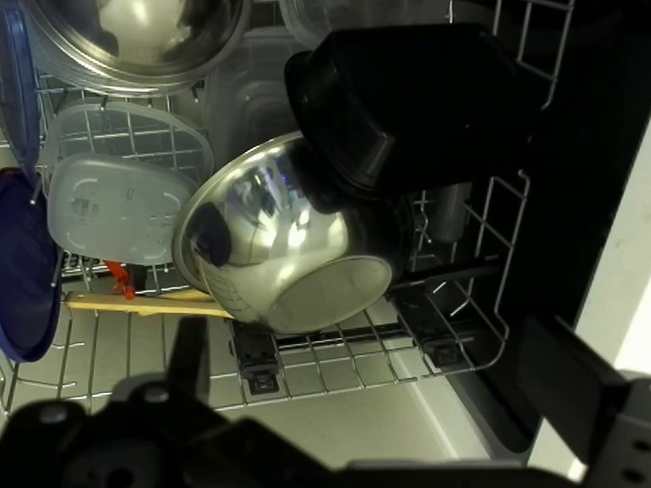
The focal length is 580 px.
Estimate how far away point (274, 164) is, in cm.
51.9
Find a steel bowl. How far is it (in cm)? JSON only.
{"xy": [144, 42], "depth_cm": 46.9}
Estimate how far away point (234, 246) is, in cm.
56.1
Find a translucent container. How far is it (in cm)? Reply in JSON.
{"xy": [249, 115], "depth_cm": 51.9}
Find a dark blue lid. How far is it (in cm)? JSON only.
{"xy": [18, 250], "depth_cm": 53.9}
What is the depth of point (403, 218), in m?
0.568
